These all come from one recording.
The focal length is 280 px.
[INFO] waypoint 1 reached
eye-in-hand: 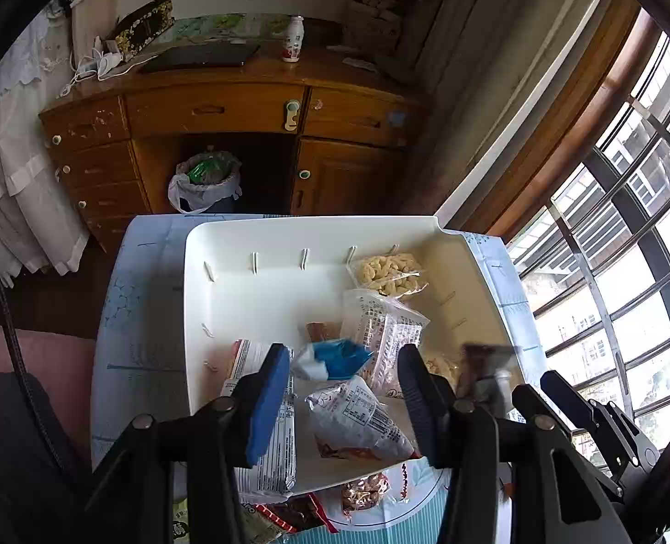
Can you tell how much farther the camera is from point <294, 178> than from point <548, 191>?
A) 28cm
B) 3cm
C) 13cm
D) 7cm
A

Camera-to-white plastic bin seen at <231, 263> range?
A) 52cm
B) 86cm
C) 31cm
C

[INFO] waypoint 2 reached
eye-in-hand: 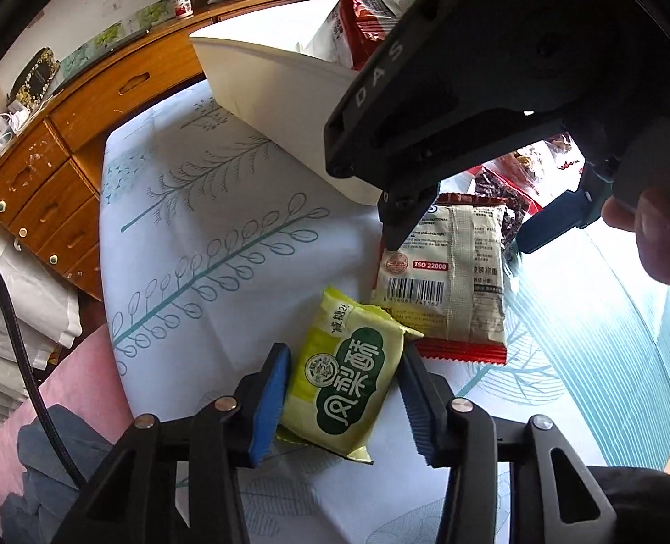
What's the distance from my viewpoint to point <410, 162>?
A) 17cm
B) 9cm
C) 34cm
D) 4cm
B

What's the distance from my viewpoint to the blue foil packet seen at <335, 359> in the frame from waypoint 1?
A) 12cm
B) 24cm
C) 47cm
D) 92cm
B

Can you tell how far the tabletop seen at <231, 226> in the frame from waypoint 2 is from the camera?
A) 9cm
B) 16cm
B

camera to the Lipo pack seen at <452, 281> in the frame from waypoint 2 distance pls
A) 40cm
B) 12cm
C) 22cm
B

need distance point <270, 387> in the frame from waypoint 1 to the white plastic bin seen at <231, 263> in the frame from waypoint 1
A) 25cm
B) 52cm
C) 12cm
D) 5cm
A

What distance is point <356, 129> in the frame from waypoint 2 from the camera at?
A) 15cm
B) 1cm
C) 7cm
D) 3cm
C

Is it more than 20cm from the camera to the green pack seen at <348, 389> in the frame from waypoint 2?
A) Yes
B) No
B

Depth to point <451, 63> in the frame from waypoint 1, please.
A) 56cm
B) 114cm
A

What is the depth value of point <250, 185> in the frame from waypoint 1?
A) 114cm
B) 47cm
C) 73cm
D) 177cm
A

